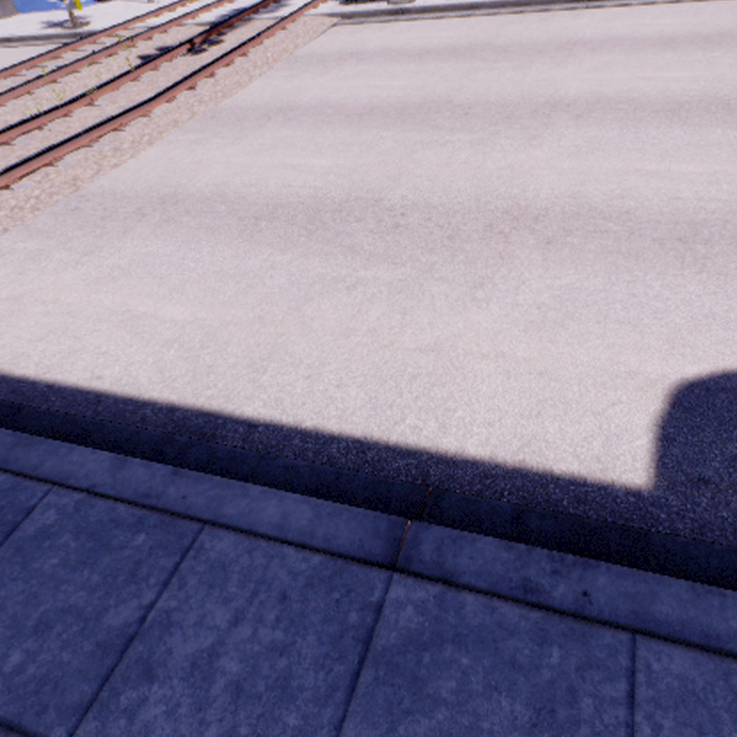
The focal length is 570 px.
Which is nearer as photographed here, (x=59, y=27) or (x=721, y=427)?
(x=721, y=427)

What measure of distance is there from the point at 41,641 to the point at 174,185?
22.6ft

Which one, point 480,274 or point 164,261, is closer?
point 480,274

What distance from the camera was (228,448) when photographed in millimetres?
4389

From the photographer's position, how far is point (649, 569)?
3.21 m

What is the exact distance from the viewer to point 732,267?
5.16 m

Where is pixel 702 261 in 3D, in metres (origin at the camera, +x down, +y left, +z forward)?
(-1.04, -3.24, 5.30)

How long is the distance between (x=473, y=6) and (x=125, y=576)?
1616 cm

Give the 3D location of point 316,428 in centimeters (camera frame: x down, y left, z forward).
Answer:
(46, 39, 449)

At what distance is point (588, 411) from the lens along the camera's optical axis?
4.19m

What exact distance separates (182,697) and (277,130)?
9.00 metres

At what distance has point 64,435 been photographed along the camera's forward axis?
4.77 metres

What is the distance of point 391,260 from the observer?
6.14 metres

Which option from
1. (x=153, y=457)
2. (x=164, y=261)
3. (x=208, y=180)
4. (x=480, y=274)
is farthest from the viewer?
(x=208, y=180)

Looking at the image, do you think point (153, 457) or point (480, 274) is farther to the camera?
point (480, 274)

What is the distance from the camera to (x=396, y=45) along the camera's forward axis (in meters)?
13.2

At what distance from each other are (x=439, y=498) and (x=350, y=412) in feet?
3.65

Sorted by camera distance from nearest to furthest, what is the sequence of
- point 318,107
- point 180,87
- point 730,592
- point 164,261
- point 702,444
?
1. point 730,592
2. point 702,444
3. point 164,261
4. point 318,107
5. point 180,87

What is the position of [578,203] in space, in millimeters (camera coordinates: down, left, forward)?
(-1953, -2472, 6459)

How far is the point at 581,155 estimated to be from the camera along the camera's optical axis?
7384mm

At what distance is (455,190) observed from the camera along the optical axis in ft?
23.4

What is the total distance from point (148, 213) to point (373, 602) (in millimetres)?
6666

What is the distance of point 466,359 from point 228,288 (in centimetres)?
285
